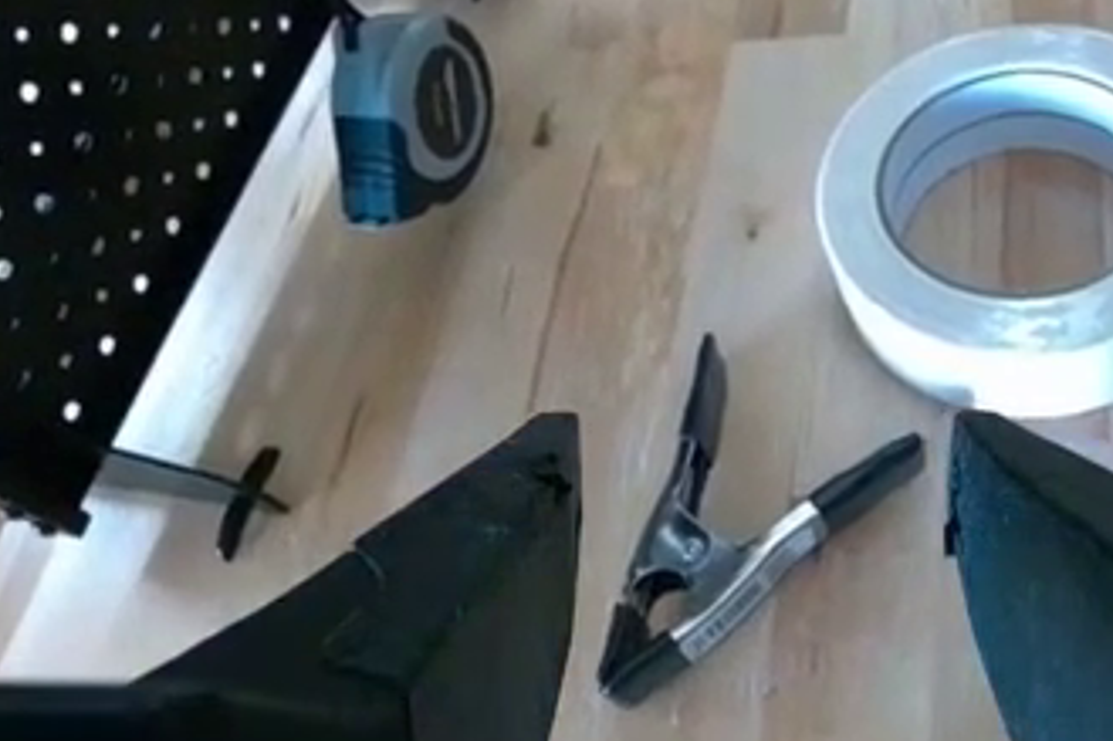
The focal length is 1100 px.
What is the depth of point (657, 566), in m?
0.29
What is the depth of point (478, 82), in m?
0.39
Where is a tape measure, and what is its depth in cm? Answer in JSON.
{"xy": [414, 113], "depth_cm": 35.6}
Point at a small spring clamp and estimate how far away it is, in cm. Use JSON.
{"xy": [739, 553], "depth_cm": 29.0}
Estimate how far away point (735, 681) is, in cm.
29.1
